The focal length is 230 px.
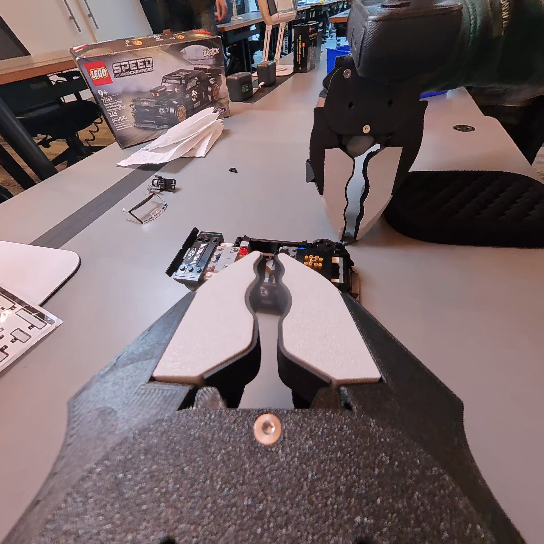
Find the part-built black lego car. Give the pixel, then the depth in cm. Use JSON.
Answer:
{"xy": [321, 260], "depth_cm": 19.7}

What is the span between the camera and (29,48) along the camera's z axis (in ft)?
10.503

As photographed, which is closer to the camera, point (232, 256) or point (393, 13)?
point (393, 13)

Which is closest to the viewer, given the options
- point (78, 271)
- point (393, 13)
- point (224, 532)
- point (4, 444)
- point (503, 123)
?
point (224, 532)

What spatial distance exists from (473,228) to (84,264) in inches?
16.54

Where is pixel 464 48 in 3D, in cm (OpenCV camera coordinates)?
(17.4, -20.2, 20.6)

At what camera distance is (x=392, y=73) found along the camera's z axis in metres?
0.115

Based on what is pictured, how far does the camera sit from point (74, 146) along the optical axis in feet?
5.740

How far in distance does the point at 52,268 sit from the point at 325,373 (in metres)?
0.323

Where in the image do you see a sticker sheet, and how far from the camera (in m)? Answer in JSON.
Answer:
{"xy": [20, 332], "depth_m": 0.199}

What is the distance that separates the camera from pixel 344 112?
18.8 cm

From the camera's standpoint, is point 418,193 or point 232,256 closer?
point 232,256

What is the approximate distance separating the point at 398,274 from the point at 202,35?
1.881 ft

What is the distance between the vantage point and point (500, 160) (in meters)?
0.343

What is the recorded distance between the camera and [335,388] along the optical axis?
62 mm

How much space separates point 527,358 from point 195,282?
0.260 meters

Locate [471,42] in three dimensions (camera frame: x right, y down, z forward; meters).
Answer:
(0.178, -0.205, 0.204)

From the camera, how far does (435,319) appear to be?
0.189 metres

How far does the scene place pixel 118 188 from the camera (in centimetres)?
37.0
